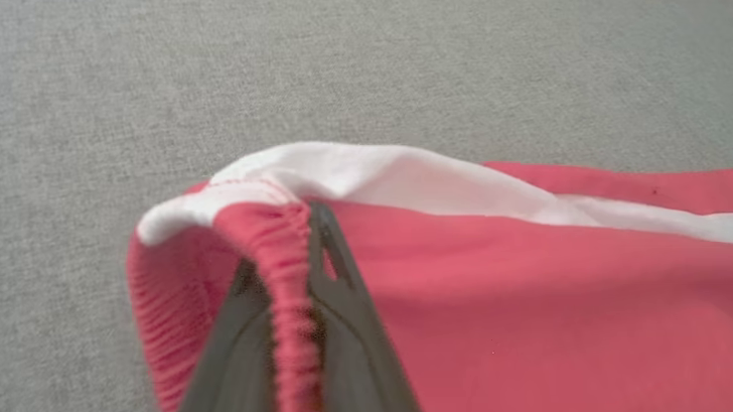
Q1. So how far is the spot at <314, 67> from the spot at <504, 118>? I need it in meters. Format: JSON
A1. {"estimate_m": 0.09}

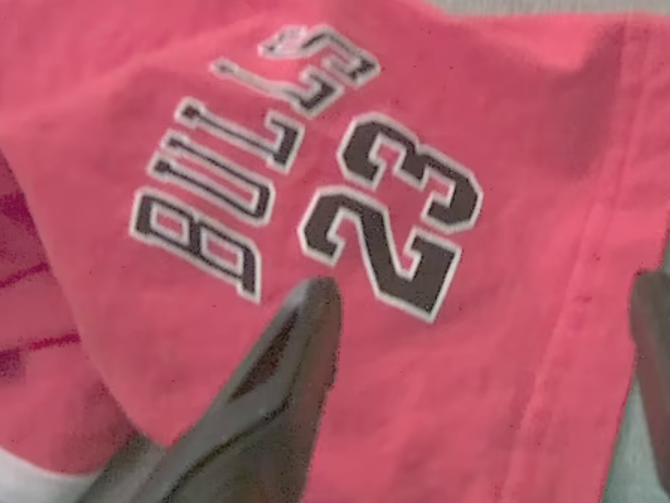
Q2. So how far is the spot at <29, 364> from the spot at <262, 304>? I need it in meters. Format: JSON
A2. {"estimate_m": 0.08}

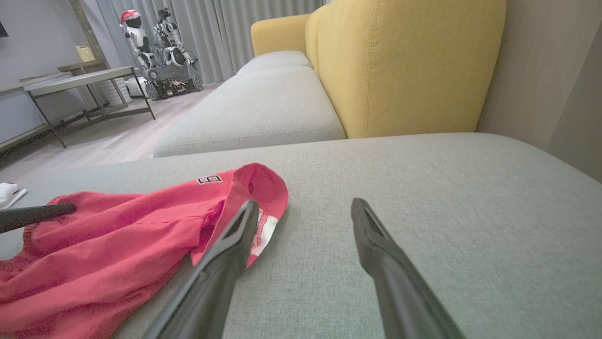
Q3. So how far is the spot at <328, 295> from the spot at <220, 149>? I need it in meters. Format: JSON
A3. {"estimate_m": 0.54}

